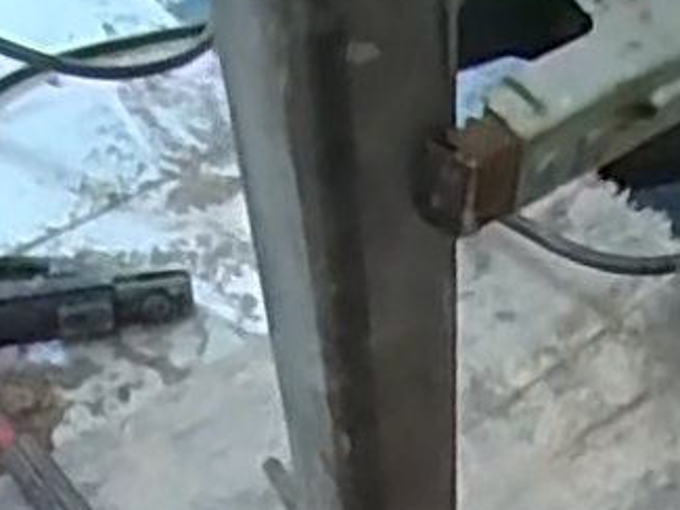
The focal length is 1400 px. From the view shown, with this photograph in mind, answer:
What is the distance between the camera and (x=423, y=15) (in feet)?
0.770

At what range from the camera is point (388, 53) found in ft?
0.775

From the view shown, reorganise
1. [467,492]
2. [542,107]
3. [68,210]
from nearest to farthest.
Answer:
[542,107], [467,492], [68,210]

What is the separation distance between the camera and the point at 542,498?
68.3 centimetres

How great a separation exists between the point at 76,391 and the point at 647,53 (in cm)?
53.4

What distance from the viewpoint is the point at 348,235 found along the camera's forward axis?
0.266 metres

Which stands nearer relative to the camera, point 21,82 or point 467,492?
point 467,492

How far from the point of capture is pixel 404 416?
325 mm

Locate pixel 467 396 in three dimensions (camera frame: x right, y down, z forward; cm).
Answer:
(6.5, 7.2, 71.3)

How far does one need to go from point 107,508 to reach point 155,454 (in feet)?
0.127

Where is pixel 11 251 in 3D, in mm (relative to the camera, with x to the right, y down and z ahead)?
(-192, -2, 818)

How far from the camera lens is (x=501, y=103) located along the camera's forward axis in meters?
0.263

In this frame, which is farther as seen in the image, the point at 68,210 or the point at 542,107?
the point at 68,210

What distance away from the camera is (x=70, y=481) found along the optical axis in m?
0.700

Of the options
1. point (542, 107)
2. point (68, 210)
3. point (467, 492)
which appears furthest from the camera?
point (68, 210)

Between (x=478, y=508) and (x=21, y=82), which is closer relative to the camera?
(x=478, y=508)

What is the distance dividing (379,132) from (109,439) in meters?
0.507

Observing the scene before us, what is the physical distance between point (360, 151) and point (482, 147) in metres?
0.023

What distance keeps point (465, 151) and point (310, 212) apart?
31 mm

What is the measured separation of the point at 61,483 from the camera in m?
0.691

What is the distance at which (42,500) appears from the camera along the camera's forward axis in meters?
0.688

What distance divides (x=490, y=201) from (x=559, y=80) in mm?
26

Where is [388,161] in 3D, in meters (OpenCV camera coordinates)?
(0.009, -0.017, 0.258)
